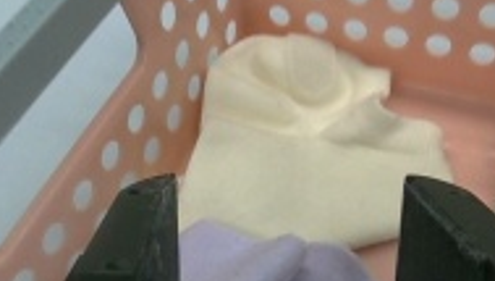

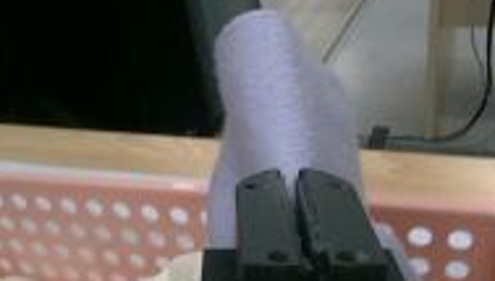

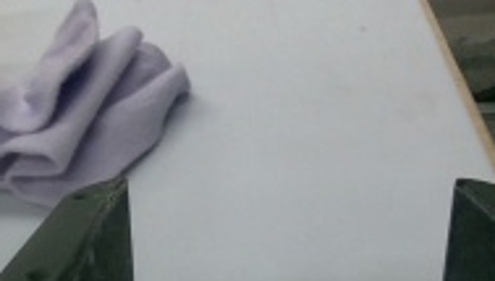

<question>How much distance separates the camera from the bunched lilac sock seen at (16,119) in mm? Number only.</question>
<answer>212</answer>
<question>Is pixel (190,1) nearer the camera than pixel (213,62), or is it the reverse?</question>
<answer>pixel (213,62)</answer>
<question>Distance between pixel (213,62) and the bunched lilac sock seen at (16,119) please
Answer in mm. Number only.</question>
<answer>109</answer>
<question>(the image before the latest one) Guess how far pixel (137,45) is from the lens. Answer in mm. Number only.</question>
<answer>1552</answer>
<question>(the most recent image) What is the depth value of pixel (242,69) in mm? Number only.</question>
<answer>279</answer>
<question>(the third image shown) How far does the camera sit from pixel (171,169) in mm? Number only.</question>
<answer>224</answer>
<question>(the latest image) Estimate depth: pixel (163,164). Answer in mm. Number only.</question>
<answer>228</answer>
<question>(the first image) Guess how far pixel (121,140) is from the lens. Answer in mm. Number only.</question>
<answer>169</answer>
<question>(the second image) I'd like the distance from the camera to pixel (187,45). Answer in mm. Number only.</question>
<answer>1549</answer>
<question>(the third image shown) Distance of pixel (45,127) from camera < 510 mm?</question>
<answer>yes</answer>
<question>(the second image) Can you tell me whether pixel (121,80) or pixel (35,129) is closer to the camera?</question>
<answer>pixel (35,129)</answer>
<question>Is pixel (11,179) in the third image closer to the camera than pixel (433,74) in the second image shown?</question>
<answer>yes</answer>
